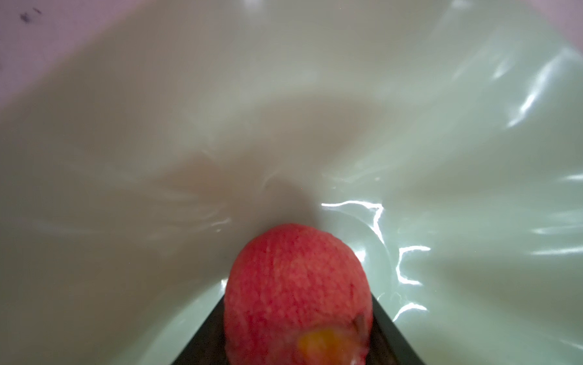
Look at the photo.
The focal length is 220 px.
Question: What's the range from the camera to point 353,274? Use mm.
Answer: Roughly 73mm from the viewpoint.

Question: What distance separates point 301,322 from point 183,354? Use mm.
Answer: ~36mm

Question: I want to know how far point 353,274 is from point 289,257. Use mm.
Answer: I get 22mm.

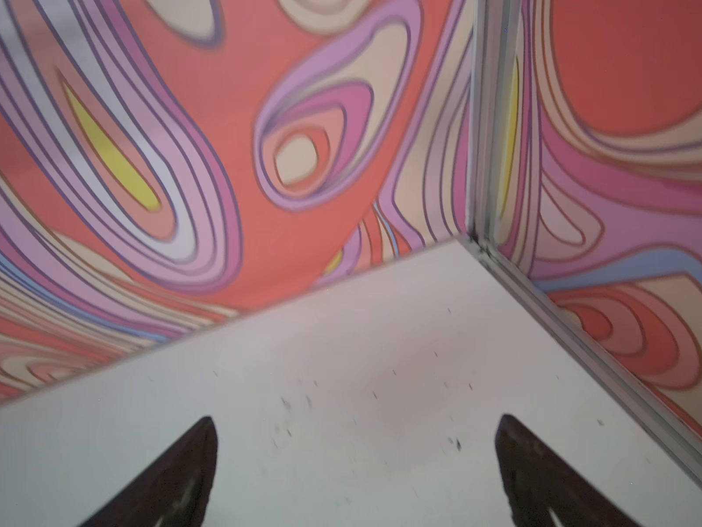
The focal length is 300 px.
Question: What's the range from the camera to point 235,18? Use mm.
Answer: Roughly 304mm from the viewpoint.

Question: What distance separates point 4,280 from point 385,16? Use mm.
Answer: ~567mm

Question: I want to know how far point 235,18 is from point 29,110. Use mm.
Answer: I get 230mm.

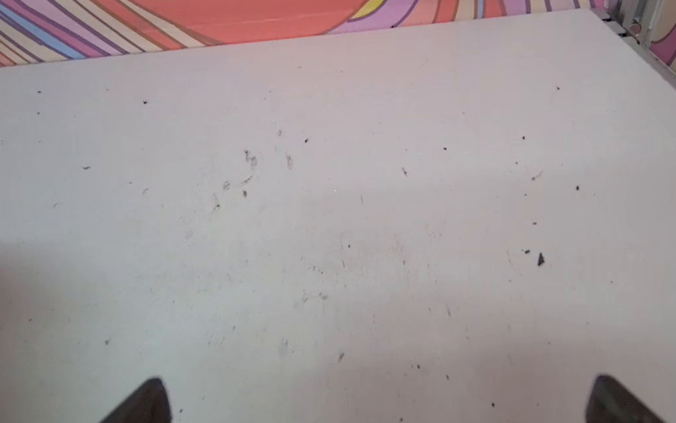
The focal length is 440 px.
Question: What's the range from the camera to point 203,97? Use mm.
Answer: Roughly 345mm from the viewpoint.

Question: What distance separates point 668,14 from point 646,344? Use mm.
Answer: ~346mm

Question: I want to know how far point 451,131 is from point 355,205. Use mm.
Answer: I get 87mm.

